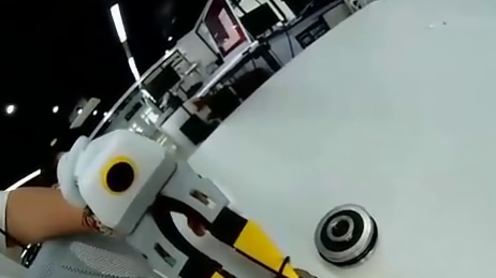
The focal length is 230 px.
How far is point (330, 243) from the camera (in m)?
0.141
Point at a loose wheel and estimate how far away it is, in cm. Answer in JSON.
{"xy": [347, 233], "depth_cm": 13.5}
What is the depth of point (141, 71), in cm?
430.1
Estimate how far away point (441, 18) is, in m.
0.294
